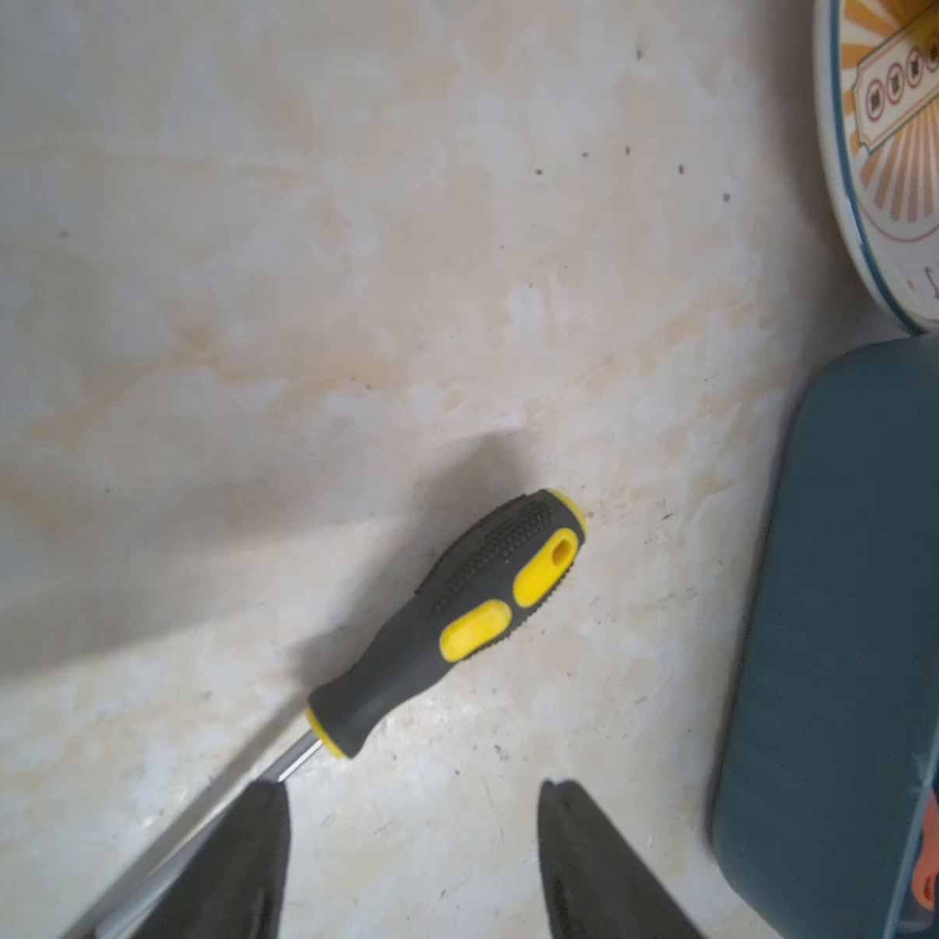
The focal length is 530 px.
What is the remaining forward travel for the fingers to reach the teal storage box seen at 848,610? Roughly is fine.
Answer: 8 centimeters.
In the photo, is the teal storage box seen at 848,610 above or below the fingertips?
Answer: Above.
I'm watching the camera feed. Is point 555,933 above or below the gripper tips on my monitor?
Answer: Below.
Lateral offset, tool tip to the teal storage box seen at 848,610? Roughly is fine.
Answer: 15 centimeters right.
